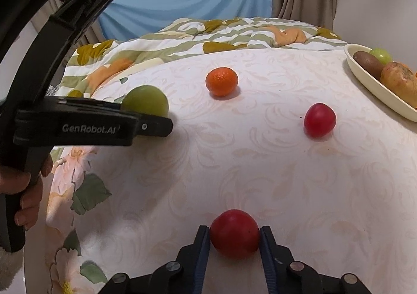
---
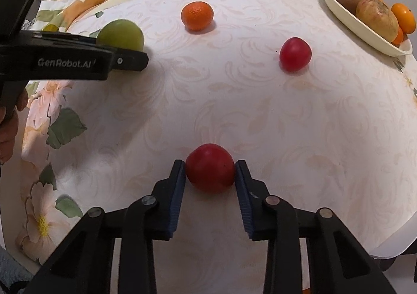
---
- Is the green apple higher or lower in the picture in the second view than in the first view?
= higher
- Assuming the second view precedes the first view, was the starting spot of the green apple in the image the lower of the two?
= no
